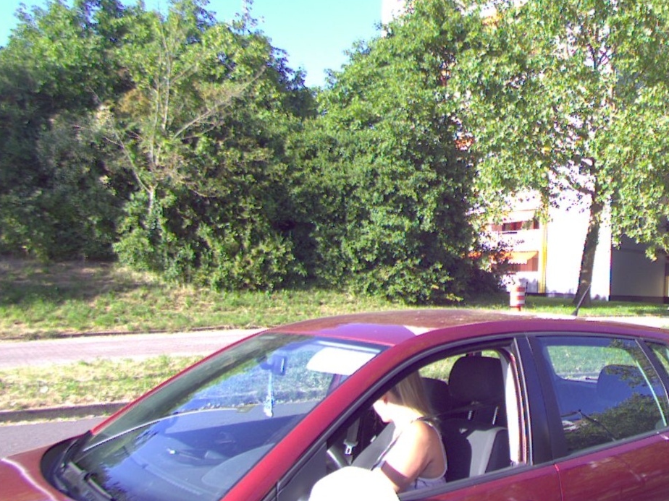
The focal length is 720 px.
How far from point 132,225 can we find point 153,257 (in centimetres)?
120

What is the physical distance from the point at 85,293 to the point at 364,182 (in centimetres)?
859

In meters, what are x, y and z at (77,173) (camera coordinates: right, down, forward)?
(-6.79, -1.95, 20.99)

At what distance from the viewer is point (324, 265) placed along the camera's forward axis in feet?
73.0

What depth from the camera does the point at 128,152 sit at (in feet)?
67.1

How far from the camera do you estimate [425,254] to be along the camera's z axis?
2329 centimetres

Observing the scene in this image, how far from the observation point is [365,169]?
22.5 meters

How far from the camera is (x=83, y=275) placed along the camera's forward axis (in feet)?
64.2

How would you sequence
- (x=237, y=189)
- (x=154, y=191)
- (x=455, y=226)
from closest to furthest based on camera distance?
(x=154, y=191), (x=237, y=189), (x=455, y=226)

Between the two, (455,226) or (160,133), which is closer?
(160,133)

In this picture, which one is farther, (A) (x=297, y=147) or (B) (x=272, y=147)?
(A) (x=297, y=147)

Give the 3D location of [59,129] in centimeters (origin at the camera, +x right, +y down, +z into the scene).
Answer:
(-721, -307, 2105)

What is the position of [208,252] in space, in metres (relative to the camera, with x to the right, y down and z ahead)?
(-3.42, 0.08, 20.96)

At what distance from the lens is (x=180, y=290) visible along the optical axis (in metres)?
19.6

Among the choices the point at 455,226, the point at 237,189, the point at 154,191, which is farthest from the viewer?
the point at 455,226

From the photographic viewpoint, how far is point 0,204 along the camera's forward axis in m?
20.2

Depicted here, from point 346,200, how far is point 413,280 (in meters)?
3.31

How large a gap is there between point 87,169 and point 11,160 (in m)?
2.04

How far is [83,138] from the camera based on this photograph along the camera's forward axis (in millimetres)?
21192

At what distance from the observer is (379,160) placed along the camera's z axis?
22.6 meters

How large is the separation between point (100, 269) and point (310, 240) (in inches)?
246

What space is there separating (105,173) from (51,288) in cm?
414

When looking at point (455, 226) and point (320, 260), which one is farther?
point (455, 226)
